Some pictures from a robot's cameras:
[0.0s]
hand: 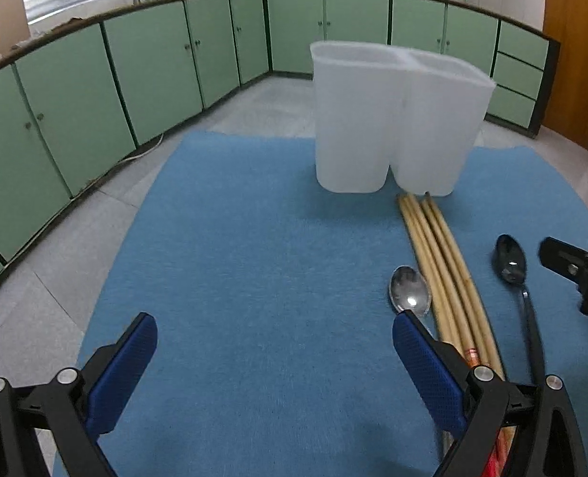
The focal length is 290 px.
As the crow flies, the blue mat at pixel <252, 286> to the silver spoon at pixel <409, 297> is one hundred seven millimetres.
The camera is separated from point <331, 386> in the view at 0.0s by one hundred forty-nine millimetres.
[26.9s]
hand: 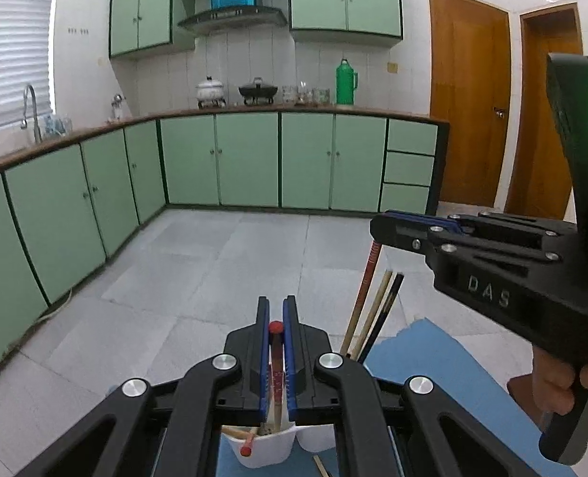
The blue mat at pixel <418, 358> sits four hundred nineteen millimetres from the camera.
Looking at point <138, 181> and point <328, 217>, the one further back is point <328, 217>.
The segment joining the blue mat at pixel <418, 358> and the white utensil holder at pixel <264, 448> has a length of three hundred nine millimetres.
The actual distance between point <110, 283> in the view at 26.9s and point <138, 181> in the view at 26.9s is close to seven hundred eighty-two millimetres.
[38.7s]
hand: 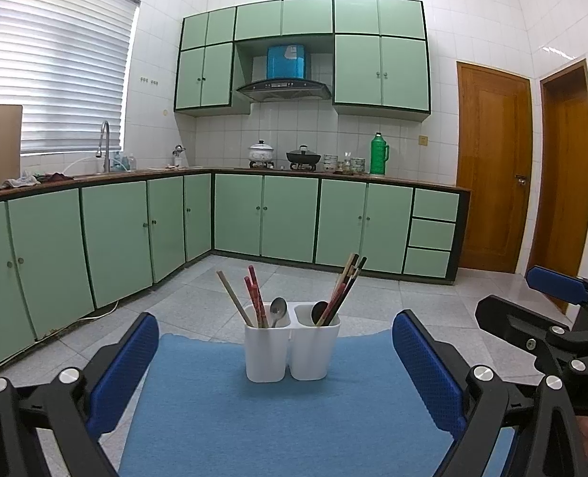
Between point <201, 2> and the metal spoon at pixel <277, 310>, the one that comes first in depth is the metal spoon at pixel <277, 310>.
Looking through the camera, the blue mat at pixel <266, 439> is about three hundred thirty-four millimetres away.
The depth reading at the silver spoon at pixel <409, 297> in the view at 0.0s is one hundred eighty-one millimetres.
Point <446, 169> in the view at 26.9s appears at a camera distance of two thousand four hundred nine millimetres.
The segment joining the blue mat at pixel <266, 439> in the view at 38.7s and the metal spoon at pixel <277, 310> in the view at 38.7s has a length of two hundred eleven millimetres.
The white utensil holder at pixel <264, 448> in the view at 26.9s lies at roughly two hundred thirteen millimetres from the camera.
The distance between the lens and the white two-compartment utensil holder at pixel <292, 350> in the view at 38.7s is four hundred forty-five millimetres.
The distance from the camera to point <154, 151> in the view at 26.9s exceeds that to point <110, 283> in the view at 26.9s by six hundred three millimetres.
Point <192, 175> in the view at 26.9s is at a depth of two thousand one hundred eight millimetres.
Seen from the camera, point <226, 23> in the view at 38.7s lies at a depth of two thousand one hundred thirty-eight millimetres.
